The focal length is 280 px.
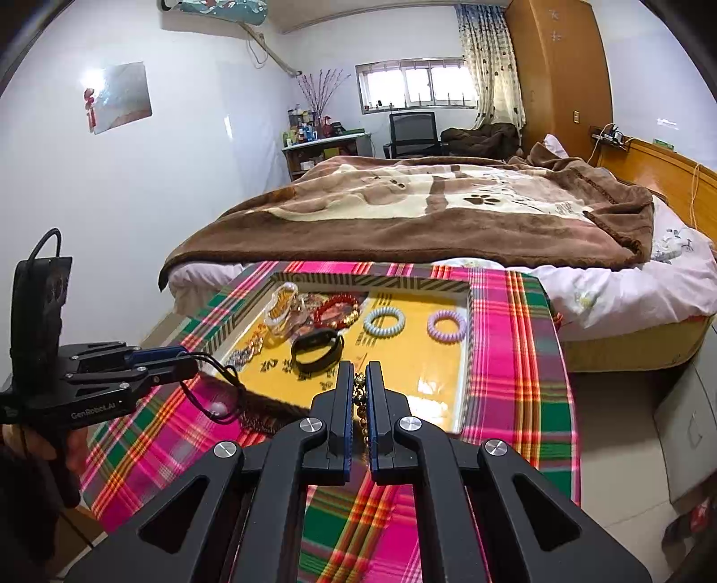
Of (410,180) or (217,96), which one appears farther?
(217,96)

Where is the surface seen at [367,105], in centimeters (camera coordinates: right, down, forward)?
(10.4, -190.9, 220.3)

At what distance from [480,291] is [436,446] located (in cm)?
37.6

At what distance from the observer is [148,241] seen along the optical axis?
1.16m

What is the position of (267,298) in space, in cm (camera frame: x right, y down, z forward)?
(-15.3, -0.5, 45.6)

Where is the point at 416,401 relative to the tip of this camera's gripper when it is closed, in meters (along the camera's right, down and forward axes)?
(0.060, 0.067, 0.136)

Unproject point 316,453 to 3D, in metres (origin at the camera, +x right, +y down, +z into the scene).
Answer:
(-0.012, 0.044, 0.070)

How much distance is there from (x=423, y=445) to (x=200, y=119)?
2.04 meters

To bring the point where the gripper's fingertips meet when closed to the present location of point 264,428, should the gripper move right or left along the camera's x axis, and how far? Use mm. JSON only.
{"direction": "left", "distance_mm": 100}

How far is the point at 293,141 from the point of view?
2233 mm

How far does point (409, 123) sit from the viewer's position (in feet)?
6.97

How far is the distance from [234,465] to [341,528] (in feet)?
0.61

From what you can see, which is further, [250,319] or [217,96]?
[217,96]

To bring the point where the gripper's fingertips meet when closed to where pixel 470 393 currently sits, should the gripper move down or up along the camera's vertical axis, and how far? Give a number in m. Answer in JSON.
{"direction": "down", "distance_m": 0.060}

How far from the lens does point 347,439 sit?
3.00 inches

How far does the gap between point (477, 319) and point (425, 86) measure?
2693 millimetres

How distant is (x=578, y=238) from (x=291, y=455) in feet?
2.86

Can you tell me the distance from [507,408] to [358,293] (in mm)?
277

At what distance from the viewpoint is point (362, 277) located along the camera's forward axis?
0.42m

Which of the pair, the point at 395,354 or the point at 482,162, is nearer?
the point at 395,354

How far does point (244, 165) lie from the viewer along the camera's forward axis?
5.906ft

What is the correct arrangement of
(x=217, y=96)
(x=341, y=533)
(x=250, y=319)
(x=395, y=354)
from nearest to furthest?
(x=341, y=533) < (x=395, y=354) < (x=250, y=319) < (x=217, y=96)

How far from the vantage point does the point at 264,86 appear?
5.914ft

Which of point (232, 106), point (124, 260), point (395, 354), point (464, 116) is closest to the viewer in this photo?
point (395, 354)

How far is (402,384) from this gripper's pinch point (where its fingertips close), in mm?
171

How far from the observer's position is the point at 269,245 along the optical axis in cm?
72.4

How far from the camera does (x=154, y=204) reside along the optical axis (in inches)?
45.60
